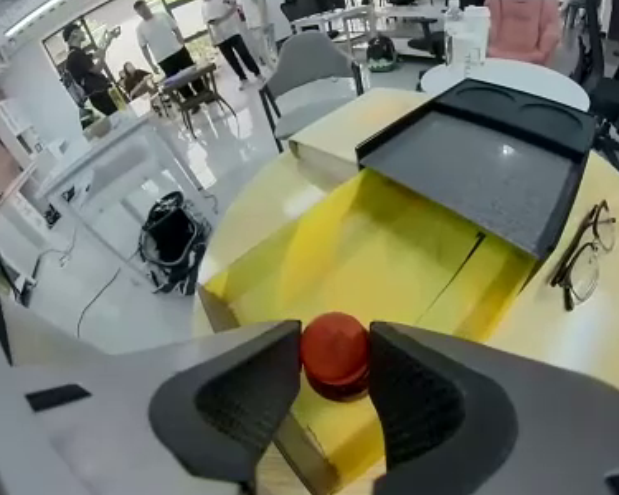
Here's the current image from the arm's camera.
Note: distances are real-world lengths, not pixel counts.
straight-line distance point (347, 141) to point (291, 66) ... 45 inches
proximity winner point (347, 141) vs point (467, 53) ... point (347, 141)
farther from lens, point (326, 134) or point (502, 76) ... point (502, 76)
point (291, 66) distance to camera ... 44 inches
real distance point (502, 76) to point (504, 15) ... 68 inches
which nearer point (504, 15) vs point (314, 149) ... point (314, 149)
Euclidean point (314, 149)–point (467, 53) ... 19 inches
